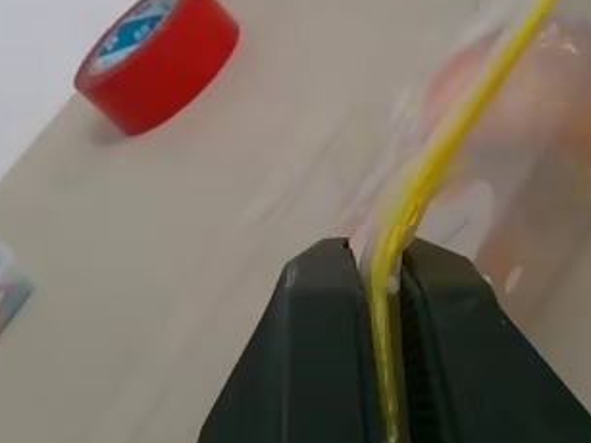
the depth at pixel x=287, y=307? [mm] Approximately 76 mm
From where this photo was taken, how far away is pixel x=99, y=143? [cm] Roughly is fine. Approximately 56 cm
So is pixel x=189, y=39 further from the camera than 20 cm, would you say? Yes
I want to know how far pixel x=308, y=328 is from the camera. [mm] Approximately 73 mm
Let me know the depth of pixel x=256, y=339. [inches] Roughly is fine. Approximately 3 in
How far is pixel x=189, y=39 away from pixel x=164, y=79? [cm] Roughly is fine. Approximately 3 cm
